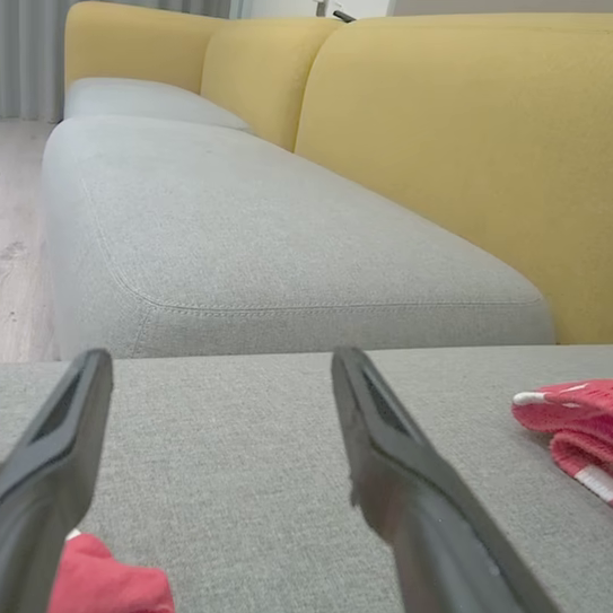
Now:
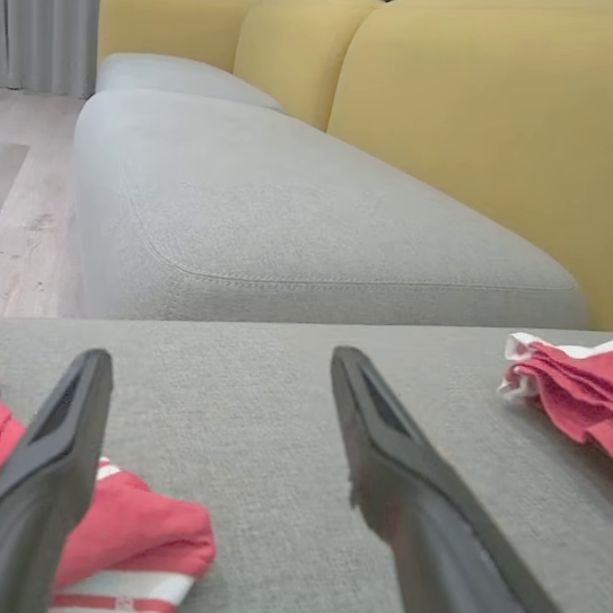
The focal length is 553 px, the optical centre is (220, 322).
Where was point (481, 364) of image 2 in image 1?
[447, 389]
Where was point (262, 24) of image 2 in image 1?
[226, 46]
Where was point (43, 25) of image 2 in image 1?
[9, 51]
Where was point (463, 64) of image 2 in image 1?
[422, 83]
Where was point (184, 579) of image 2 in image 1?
out of view
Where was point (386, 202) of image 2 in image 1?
[352, 223]
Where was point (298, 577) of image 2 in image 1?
out of view
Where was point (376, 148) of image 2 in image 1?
[342, 165]
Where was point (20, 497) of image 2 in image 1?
on the gripper
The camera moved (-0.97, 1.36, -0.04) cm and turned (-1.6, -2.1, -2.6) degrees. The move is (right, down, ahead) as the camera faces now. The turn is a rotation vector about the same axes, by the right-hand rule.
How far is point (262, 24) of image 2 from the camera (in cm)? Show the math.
Same point in image 1: (226, 46)
Lens distortion: small
Corrected for the turn = (226, 46) rotated by (1.6, 2.1, 2.6) degrees = (260, 27)
Parallax in y = 27 − 24 = 3 px, too small to triangulate
Depth ≈ 215.4 cm
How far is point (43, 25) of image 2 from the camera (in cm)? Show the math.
Same point in image 1: (9, 51)
Lens distortion: small
Corrected for the turn = (9, 51) rotated by (1.6, 2.1, 2.6) degrees = (42, 26)
Parallax in x = 42 − 43 = -1 px, too small to triangulate
Depth ≈ 306.9 cm
